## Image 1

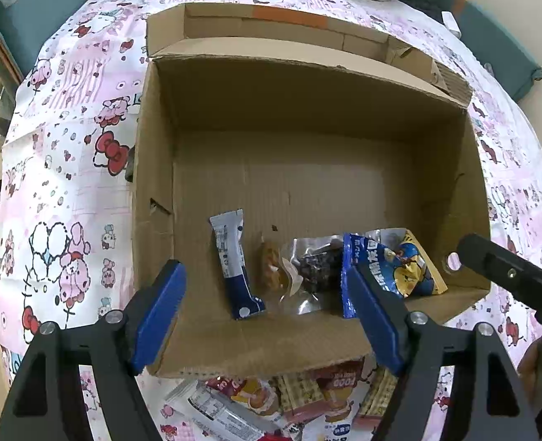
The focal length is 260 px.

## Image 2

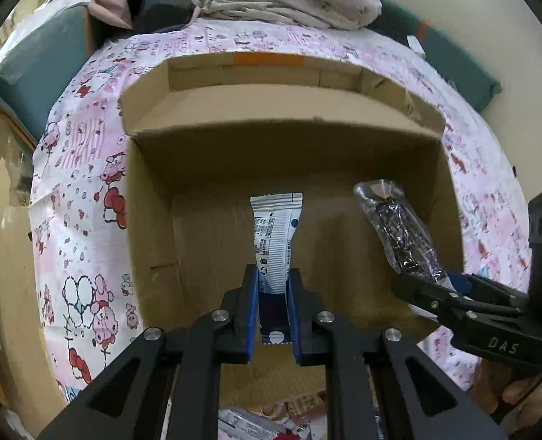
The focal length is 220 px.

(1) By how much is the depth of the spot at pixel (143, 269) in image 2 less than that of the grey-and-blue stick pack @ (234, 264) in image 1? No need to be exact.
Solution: 0.09 metres
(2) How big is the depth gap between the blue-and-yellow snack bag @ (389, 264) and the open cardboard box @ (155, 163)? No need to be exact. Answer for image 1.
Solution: About 0.06 metres
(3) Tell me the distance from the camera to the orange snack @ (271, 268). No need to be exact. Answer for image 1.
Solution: About 0.21 metres
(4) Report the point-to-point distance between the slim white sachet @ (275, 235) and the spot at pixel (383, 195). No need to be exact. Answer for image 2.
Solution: About 0.13 metres
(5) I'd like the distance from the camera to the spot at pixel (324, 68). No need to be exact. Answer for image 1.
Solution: About 0.14 metres
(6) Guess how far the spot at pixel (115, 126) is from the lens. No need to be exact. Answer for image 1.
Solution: About 0.24 metres
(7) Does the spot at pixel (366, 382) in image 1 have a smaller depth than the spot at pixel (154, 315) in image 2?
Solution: No
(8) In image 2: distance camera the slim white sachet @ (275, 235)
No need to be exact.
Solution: About 0.11 metres
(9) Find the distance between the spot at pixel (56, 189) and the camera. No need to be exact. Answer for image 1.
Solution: About 0.20 metres
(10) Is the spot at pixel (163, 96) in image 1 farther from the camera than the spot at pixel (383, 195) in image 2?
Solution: No
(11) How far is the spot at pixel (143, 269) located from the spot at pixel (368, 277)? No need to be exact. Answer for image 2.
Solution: About 0.23 metres
